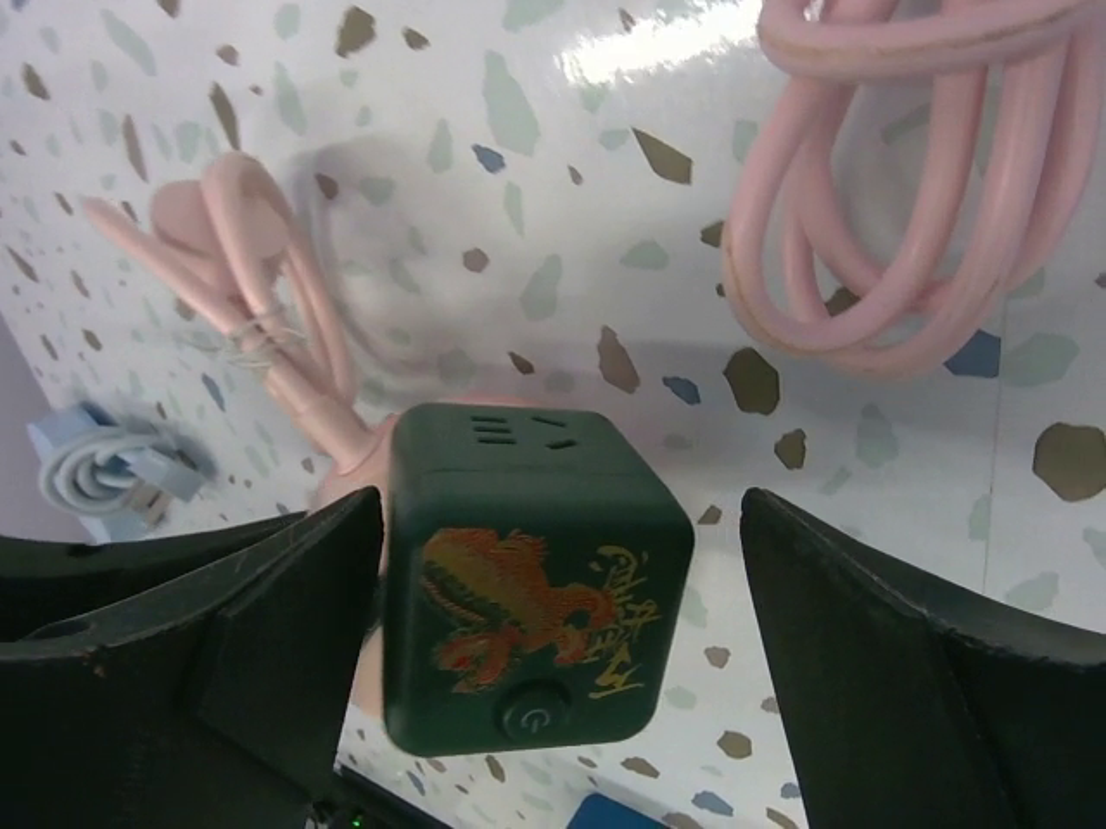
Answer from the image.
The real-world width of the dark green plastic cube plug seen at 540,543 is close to 5.4 centimetres.
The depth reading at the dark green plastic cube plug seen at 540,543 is 11.8 centimetres.
